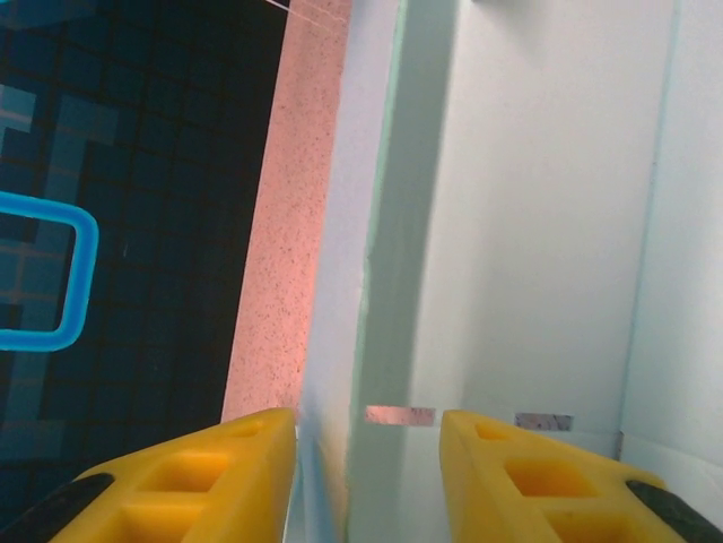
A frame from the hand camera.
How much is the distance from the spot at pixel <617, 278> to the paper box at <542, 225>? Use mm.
33
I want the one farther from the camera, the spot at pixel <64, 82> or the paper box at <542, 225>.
spot at pixel <64, 82>
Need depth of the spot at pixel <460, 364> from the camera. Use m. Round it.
0.11
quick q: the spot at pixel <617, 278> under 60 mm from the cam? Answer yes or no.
no
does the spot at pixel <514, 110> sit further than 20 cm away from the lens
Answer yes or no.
no
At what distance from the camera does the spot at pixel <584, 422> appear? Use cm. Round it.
13
